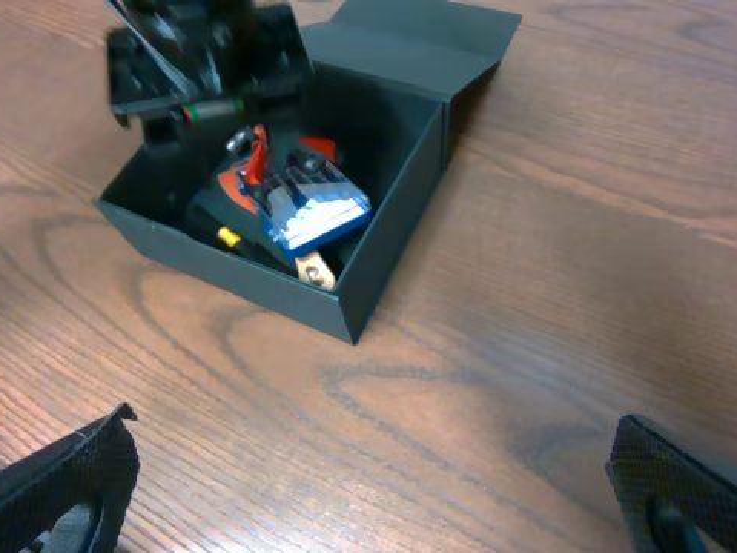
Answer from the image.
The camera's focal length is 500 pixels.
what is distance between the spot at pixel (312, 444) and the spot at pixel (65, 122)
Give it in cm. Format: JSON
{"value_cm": 42.8}
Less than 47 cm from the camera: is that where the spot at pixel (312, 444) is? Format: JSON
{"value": true}
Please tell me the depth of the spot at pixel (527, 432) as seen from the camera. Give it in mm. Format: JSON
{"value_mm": 326}
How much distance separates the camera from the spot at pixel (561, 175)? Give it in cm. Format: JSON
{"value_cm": 42.8}
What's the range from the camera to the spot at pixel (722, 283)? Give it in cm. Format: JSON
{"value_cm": 36.7}
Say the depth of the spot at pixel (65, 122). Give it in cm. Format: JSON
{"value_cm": 51.2}
